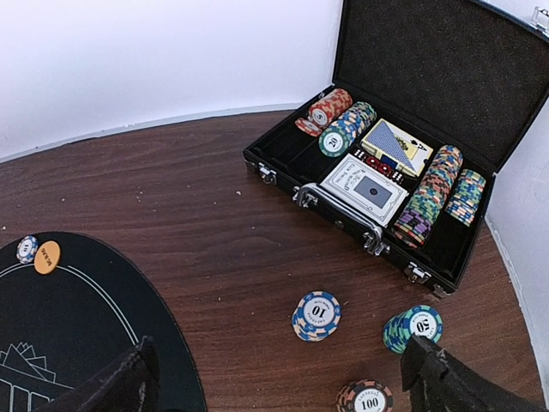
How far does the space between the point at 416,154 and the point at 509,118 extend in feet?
0.471

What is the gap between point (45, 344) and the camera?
239mm

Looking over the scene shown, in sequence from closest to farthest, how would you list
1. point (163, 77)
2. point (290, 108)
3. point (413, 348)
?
point (413, 348) < point (163, 77) < point (290, 108)

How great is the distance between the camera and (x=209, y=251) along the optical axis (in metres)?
0.317

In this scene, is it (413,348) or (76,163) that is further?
(76,163)

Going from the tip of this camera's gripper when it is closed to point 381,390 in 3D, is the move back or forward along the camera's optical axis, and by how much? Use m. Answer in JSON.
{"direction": "forward", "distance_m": 0.103}

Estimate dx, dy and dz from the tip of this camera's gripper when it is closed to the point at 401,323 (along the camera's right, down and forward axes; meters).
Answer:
(0.108, 0.051, 0.136)

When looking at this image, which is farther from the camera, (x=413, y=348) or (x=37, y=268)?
(x=37, y=268)

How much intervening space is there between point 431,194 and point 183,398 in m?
0.338

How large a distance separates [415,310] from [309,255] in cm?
12.8

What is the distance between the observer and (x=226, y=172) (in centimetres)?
38.3

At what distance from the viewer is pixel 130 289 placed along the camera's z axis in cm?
28.6

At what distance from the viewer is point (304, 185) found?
30.3 centimetres

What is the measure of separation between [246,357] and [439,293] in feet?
0.695

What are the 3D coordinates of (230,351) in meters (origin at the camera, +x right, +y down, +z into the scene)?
(-0.047, 0.142, 0.254)

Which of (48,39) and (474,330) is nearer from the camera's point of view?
(474,330)

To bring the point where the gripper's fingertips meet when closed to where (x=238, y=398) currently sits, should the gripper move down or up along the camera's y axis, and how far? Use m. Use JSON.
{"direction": "down", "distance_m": 0.126}

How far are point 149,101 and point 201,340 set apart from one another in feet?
1.247

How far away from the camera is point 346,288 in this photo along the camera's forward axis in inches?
11.40

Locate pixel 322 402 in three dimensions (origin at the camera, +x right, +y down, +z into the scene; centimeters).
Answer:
(4.0, 18.3, 22.4)

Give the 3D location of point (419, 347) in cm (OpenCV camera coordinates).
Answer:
(4.8, 4.9, 8.3)

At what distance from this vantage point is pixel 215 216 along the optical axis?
34.3cm

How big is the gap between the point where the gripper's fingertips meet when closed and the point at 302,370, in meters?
0.183

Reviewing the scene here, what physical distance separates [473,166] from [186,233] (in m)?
0.389

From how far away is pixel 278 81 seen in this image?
0.441 meters

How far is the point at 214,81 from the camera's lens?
42.8 centimetres

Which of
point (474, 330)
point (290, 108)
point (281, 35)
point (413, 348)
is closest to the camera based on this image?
point (413, 348)
